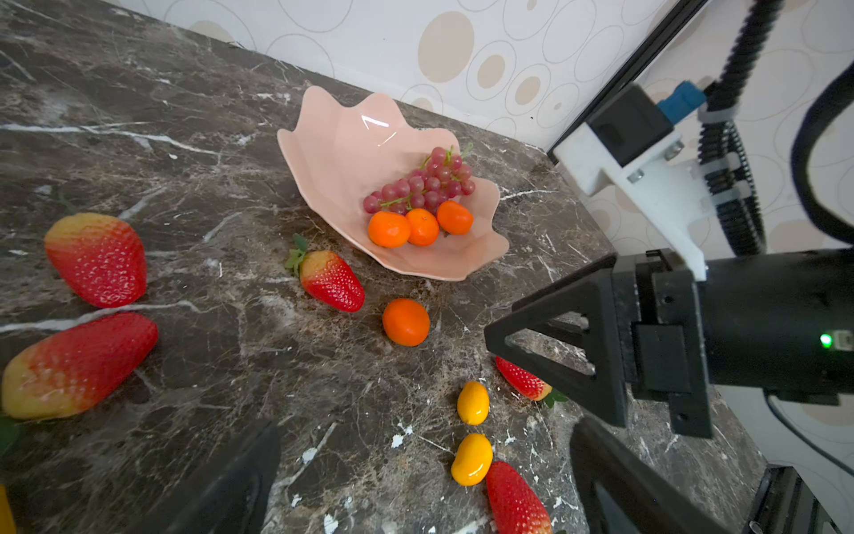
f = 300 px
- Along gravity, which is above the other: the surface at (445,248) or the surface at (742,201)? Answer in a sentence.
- The surface at (742,201) is higher.
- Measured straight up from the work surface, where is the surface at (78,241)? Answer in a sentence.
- It's 1.2 inches up.
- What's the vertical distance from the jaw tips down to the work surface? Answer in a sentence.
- I'd estimate 5.6 inches.
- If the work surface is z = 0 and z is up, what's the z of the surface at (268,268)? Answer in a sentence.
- Its height is 0.0 inches.
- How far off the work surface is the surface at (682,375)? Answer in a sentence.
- It's 7.1 inches up.
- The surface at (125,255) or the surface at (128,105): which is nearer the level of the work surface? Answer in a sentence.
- It's the surface at (128,105).
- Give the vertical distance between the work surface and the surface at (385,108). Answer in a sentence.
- Its height is 2.3 inches.
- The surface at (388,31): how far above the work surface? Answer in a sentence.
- It's 3.2 inches up.
